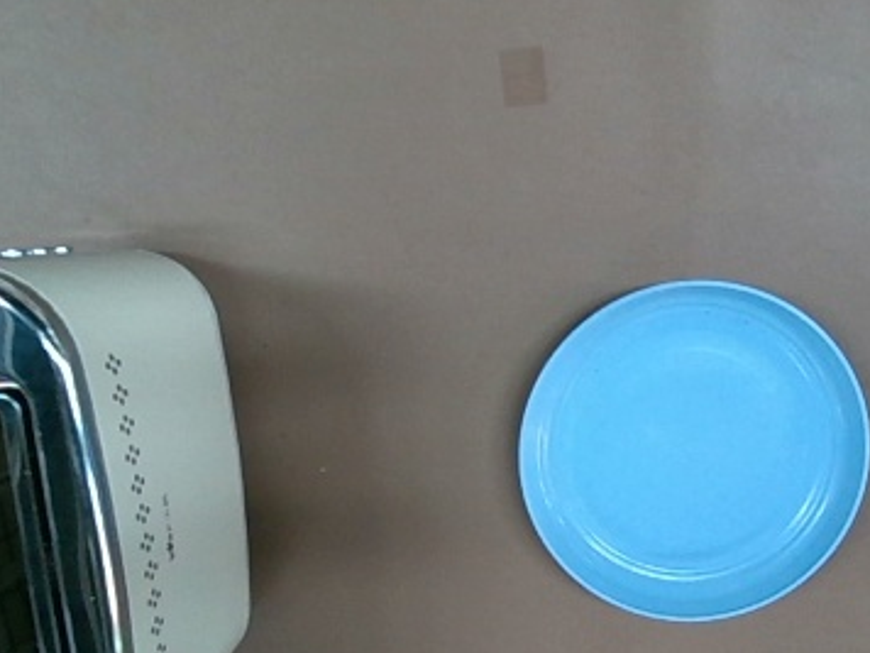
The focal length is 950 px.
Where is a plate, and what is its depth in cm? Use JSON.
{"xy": [697, 419], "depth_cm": 54.7}
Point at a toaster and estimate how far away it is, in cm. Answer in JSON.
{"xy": [40, 397], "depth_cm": 36.5}
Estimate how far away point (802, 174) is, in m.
0.523
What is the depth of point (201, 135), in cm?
51.6
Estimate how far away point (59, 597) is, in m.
0.386
